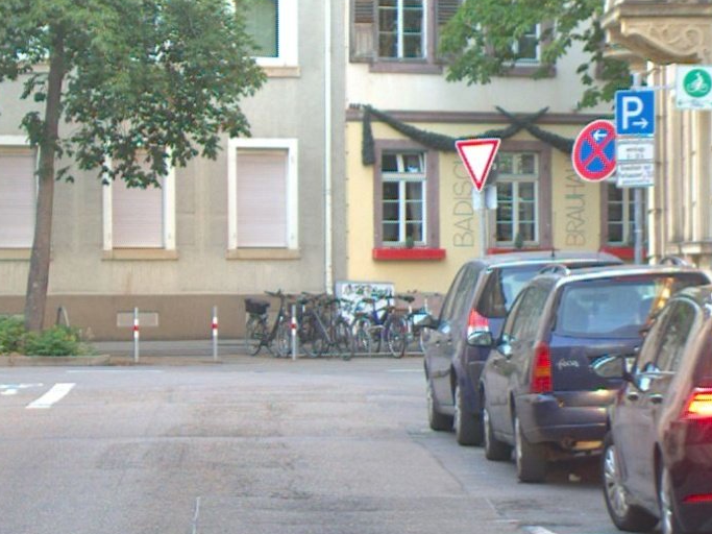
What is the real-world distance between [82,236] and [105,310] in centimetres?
637

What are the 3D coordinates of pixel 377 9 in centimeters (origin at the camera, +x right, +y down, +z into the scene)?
(42, -491, 6884)

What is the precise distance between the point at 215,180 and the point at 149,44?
33.1ft

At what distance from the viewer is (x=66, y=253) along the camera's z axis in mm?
66227

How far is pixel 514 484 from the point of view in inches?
981

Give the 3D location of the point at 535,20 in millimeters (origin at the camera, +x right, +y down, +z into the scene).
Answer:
(3246, -4432, 64961)

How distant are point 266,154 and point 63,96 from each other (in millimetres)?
4198

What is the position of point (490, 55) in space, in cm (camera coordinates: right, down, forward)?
(261, -408, 6967)

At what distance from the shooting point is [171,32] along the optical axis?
5864 cm

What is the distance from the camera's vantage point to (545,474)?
26.7m

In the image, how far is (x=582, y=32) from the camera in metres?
65.5

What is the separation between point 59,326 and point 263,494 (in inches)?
1439

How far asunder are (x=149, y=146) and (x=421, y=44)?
9.12m

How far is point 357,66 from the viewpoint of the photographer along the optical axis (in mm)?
68636

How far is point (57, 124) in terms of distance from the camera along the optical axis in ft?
217

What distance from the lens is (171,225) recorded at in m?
67.3

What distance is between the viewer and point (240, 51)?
60067 mm
